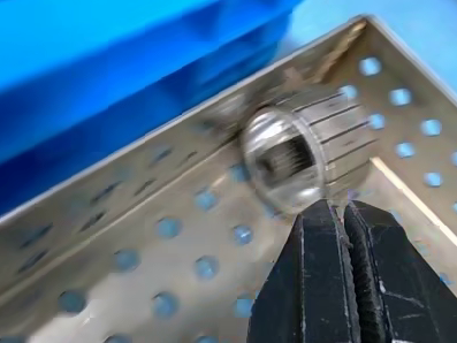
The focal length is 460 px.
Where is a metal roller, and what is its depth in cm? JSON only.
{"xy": [306, 144], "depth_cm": 13.2}
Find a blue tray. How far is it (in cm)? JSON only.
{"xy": [81, 37], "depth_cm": 7.3}
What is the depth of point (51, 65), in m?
0.07
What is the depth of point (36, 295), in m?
0.11
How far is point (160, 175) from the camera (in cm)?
12.3
